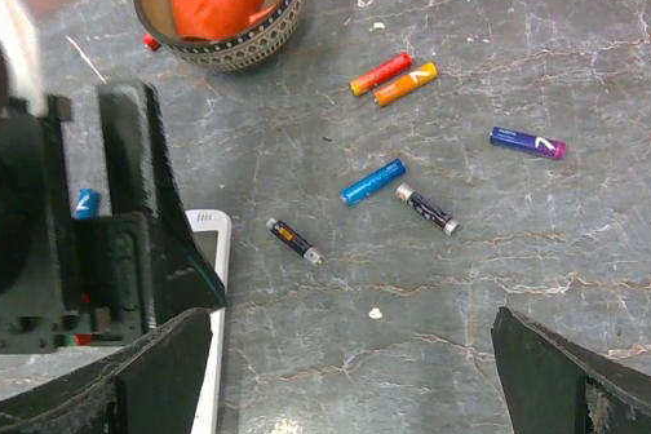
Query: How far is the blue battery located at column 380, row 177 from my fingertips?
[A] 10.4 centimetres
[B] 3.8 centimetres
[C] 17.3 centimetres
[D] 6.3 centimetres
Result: [C]
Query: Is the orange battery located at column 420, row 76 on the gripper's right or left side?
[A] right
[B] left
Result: [A]
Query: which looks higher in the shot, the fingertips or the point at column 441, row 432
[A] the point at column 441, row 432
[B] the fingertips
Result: [B]
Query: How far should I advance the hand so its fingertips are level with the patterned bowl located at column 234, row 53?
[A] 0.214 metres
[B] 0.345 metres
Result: [A]
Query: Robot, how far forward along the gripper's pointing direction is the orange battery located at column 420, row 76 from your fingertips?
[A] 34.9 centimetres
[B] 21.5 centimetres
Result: [B]
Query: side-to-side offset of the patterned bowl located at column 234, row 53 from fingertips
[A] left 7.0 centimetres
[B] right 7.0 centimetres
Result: [A]
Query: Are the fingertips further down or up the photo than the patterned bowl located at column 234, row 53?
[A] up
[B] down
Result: [B]
